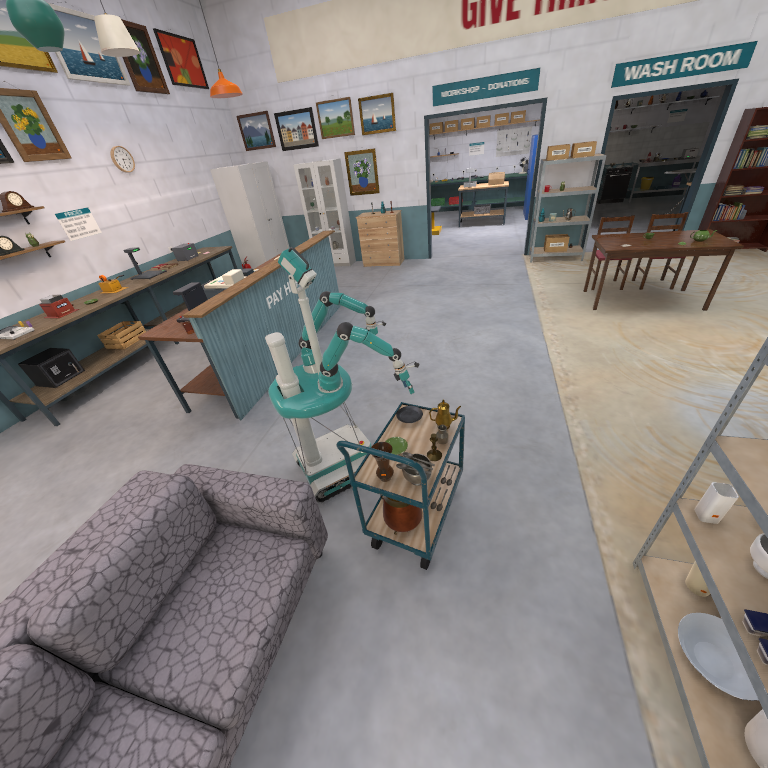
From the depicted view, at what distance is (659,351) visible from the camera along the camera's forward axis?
3.559 m

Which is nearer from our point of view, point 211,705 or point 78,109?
point 211,705

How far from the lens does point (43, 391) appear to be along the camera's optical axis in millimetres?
3738

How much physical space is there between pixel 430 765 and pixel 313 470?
5.152 feet

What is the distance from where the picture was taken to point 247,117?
21.138 ft

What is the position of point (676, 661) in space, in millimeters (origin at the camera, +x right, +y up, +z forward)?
(1272, -1207, 1495)

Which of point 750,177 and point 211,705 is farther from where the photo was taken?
point 750,177

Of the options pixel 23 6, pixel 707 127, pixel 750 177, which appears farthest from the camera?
pixel 707 127

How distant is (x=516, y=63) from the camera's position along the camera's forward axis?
201.79 inches

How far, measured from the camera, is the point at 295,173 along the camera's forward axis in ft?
21.171

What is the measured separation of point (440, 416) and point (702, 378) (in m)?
2.855

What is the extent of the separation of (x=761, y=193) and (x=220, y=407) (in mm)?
8031

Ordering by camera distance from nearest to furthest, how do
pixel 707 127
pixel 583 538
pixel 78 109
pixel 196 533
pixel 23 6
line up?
pixel 196 533
pixel 583 538
pixel 23 6
pixel 78 109
pixel 707 127

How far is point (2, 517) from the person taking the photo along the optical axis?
8.835 ft

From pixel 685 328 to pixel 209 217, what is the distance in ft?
23.914

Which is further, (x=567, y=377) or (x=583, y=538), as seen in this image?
(x=567, y=377)

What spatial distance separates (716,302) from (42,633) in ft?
21.110

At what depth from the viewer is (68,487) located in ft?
9.453

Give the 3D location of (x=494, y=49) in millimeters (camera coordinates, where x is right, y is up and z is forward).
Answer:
(1639, 4960, 5099)

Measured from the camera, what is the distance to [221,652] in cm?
143.8

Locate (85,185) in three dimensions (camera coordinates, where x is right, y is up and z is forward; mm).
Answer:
(-3689, 2453, 4249)

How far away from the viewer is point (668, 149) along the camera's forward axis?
9009 mm

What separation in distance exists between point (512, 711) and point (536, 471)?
1.394m
